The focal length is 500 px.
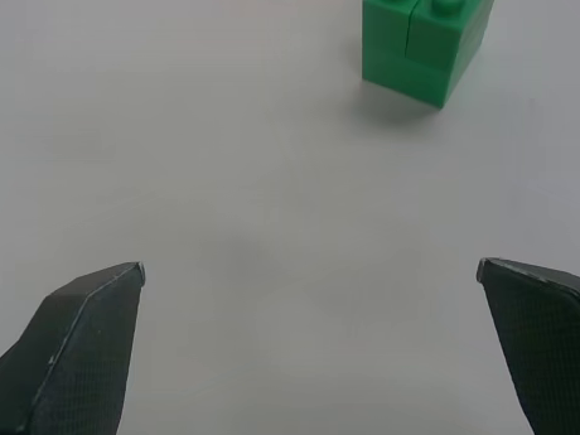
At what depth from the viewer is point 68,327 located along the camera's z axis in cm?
6.4

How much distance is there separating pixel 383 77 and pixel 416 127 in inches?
0.86

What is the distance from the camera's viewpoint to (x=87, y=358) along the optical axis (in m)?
0.07

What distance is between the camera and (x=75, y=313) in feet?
0.22

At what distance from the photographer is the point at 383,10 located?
0.15m

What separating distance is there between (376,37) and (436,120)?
0.03 metres

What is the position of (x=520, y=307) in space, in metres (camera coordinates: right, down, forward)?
(0.040, 0.016, 0.088)

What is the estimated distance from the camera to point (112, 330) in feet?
0.26

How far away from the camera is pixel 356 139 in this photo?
16.6 centimetres

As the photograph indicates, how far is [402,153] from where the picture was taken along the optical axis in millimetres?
161

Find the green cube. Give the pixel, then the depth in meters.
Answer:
(433,14), 0.146 meters

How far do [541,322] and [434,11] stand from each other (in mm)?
98

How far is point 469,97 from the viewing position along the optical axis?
6.50 inches

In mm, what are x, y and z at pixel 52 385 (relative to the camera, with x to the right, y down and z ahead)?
(-29, 20, 57)

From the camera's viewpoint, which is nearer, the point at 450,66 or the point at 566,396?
the point at 566,396

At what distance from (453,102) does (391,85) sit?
0.069 feet

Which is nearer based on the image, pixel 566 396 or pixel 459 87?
pixel 566 396
